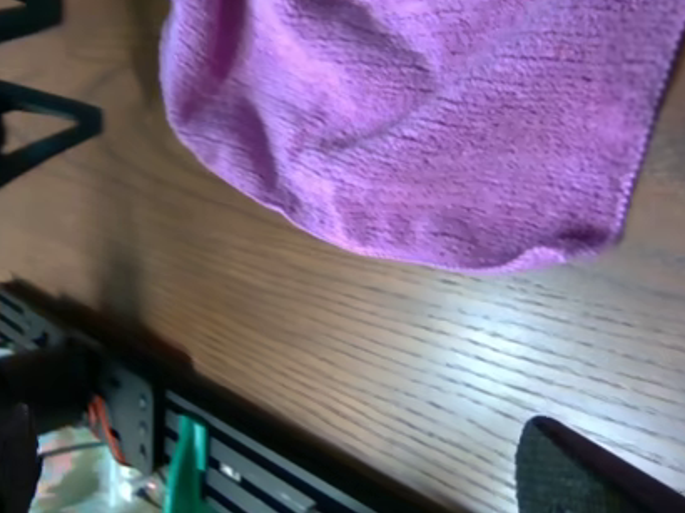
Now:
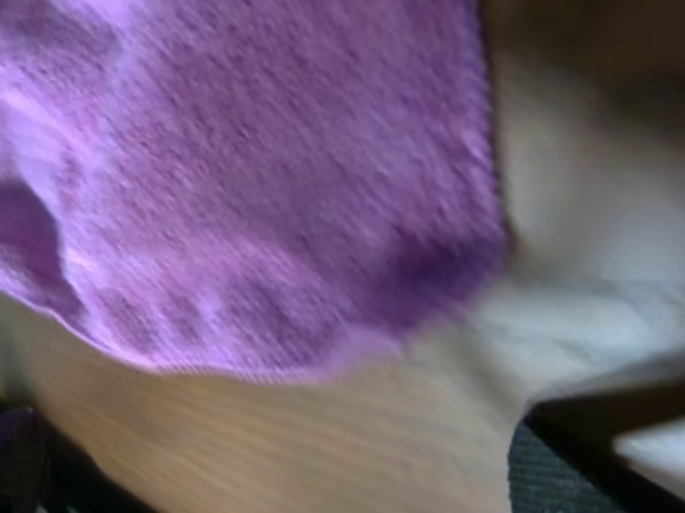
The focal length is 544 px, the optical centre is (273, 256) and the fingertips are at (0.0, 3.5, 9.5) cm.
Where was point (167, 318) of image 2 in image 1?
[392, 229]
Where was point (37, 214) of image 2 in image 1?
[261, 135]
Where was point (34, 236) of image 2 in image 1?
[257, 151]
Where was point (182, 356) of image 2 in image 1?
[393, 253]
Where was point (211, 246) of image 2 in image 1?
[446, 195]
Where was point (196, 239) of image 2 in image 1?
[441, 188]
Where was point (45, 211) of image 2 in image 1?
[265, 135]
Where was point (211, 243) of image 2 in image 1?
[447, 193]
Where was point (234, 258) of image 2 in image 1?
[454, 205]
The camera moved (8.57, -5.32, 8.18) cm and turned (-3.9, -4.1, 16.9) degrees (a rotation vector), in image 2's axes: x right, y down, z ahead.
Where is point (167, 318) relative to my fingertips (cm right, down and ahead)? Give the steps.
In image 1: (392, 229)
Lens distortion: small
With the camera's turn undone = (392, 229) rotated by (3.9, 4.1, -16.9) degrees = (415, 151)
Shift in x = 415 - 167 = 248 px
Pixels from centre = 415 - 273 = 142 px
Depth = (focal length * move right - pixels from centre * move ahead) / shift = (544 * 8.57 - 142 * 8.18) / 248 = (4662.08 - 1161.56) / 248 = 3500.52 / 248 = 14.1 cm
Right of the camera = (x - centre x) * depth / focal length = (167 - 273) * 14.1 / 544 = -2.7 cm
Down from the camera = (y - centre y) * depth / focal length = (318 - 256) * 14.1 / 544 = 1.6 cm
From the fingertips = (right, down, depth) - fingertips = (-2.7, 1.6, 14.1) - (0.0, 3.5, 9.5) = (-2.7, -1.9, 4.6) cm
Between the fingers? no
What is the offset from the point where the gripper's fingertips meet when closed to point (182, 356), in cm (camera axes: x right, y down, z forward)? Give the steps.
In image 1: (393, 253)
Lens distortion: small
With the camera's turn undone = (393, 253) rotated by (3.9, 4.1, -16.9) degrees = (423, 175)
Shift in x = 423 - 182 = 241 px
Pixels from centre = 423 - 273 = 150 px
Depth = (focal length * move right - pixels from centre * move ahead) / shift = (544 * 8.57 - 150 * 8.18) / 241 = (4662.08 - 1227) / 241 = 3435.08 / 241 = 14.3 cm
Right of the camera = (x - centre x) * depth / focal length = (182 - 273) * 14.3 / 544 = -2.4 cm
Down from the camera = (y - centre y) * depth / focal length = (356 - 256) * 14.3 / 544 = 2.6 cm
From the fingertips = (right, down, depth) - fingertips = (-2.4, 2.6, 14.3) - (0.0, 3.5, 9.5) = (-2.4, -0.9, 4.8) cm
Between the fingers? no
